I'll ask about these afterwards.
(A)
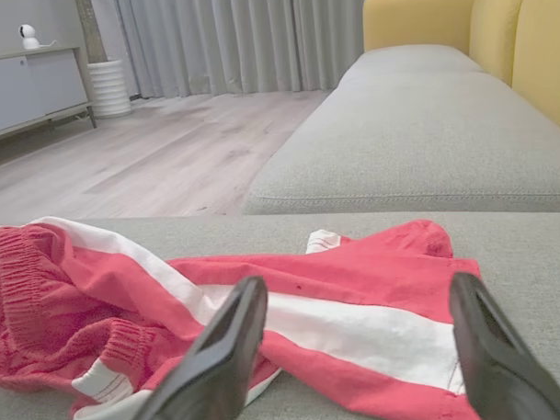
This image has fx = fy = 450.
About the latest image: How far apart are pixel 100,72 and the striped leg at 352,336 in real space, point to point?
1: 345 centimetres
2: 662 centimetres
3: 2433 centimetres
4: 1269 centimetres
1
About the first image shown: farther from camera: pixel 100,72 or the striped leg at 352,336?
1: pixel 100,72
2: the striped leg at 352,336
1
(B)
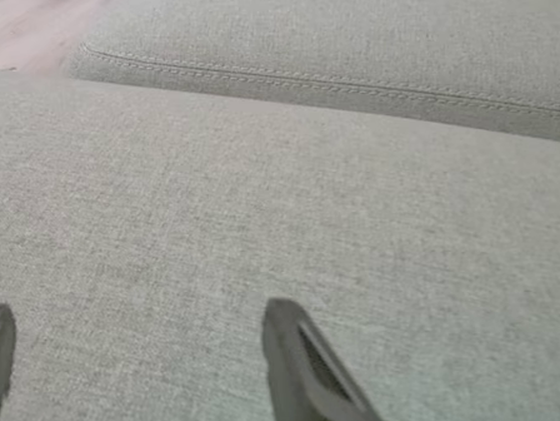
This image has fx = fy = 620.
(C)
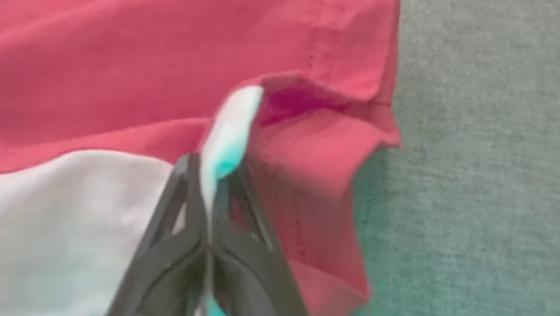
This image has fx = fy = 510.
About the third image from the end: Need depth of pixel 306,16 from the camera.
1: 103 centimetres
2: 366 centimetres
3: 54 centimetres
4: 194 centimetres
2
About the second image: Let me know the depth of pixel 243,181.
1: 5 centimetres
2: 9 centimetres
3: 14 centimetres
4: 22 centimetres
4
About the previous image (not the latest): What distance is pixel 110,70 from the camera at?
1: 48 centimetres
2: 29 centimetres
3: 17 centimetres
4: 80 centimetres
1
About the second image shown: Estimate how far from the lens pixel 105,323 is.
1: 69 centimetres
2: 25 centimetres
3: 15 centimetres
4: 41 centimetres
3
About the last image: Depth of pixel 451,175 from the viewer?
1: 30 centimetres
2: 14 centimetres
2
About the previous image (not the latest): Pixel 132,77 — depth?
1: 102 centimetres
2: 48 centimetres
2
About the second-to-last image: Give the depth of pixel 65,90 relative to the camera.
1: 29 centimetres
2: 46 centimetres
1
